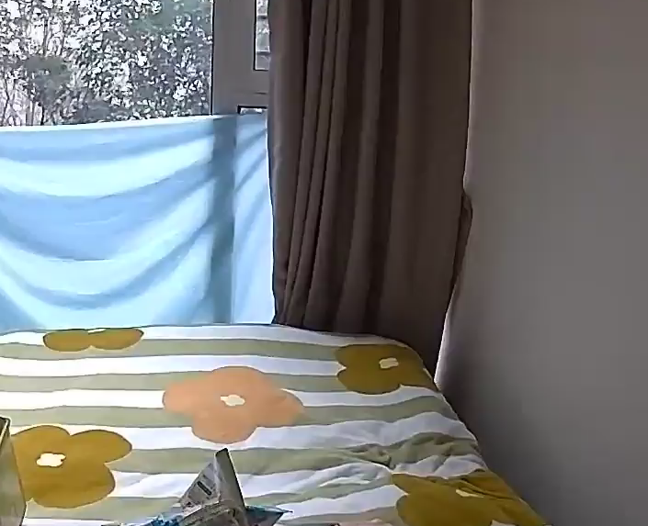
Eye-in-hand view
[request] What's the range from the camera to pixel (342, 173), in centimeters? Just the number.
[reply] 152.9
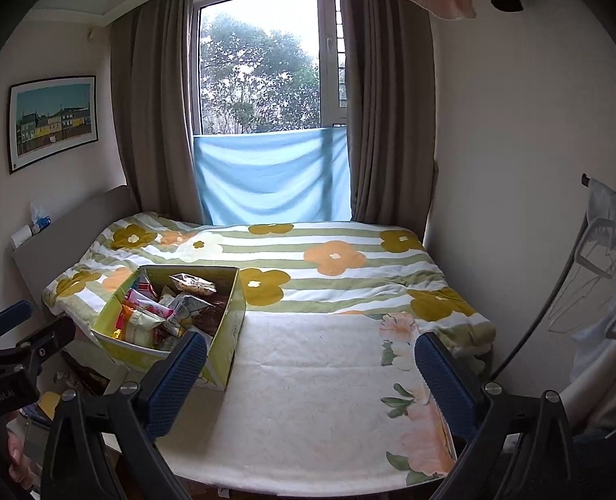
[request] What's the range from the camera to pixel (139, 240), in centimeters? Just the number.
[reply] 125.6
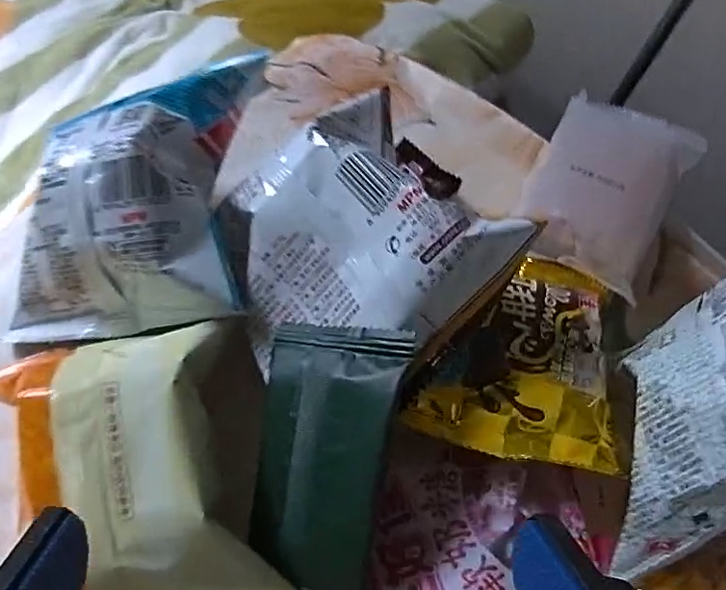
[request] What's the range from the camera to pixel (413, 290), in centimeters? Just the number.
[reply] 18.1
